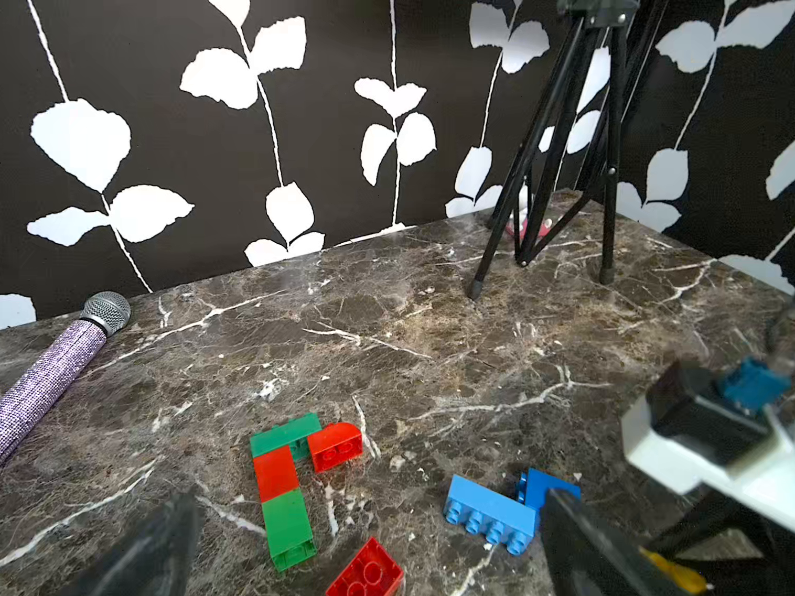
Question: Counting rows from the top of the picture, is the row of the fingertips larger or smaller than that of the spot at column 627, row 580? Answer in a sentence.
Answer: The row number is smaller for the fingertips.

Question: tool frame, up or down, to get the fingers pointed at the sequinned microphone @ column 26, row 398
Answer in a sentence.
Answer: To aim directly at the sequinned microphone @ column 26, row 398, the end effector must shift, in its own frame, down.

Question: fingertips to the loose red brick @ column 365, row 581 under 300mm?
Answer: yes

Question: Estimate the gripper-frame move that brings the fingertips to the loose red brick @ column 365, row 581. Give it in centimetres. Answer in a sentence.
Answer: Using the gripper's own axes, the move from the fingertips to the loose red brick @ column 365, row 581 is 0.2cm to the right, 18.7cm down and 7.7cm forward.

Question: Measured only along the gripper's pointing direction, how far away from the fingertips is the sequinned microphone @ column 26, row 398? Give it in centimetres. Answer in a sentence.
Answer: Measured along the approach axis, the fingertips are short of the sequinned microphone @ column 26, row 398 by 21.4cm.

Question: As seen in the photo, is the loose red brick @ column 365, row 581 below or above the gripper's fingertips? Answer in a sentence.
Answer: In the photo, the loose red brick @ column 365, row 581 is below the gripper's fingertips.

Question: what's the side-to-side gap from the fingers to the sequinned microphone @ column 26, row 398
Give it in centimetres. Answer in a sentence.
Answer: For the fingers to line up with the sequinned microphone @ column 26, row 398, the hand should shift 33.7cm to the left.

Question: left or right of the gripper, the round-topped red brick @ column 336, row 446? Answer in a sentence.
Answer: Aligning the TCP with the round-topped red brick @ column 336, row 446 requires a shift to the left.

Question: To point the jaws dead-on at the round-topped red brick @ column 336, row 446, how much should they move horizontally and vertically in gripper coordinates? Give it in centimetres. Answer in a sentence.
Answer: In the gripper's own frame, pointing the fingers straight at the round-topped red brick @ column 336, row 446 calls for a shift of 2.4cm to the left and 15.8cm down.

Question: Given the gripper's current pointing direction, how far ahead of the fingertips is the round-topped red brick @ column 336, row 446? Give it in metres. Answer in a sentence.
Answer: The forward offset of the round-topped red brick @ column 336, row 446 from the gripper's fingertips along the tool axis is 0.165m.

